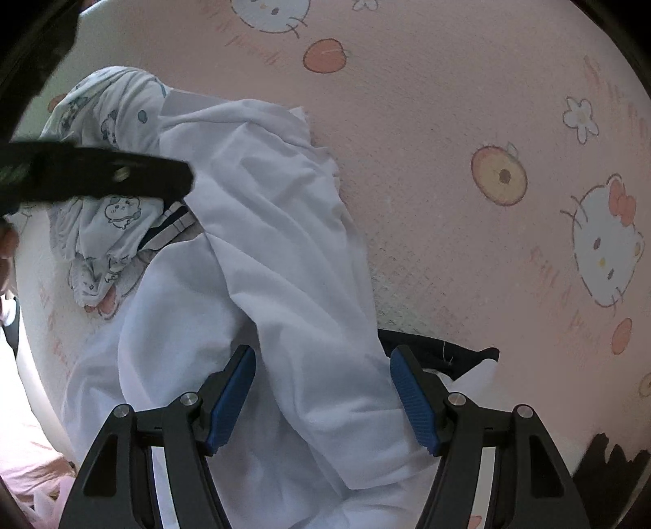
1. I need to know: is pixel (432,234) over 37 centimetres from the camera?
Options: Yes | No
No
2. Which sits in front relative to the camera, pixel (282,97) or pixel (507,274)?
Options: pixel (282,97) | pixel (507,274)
pixel (507,274)
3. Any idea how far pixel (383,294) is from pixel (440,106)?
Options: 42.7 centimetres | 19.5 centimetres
19.5 centimetres
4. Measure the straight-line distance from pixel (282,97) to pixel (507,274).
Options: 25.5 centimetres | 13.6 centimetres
25.5 centimetres
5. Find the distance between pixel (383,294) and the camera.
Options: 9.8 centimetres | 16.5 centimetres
16.5 centimetres
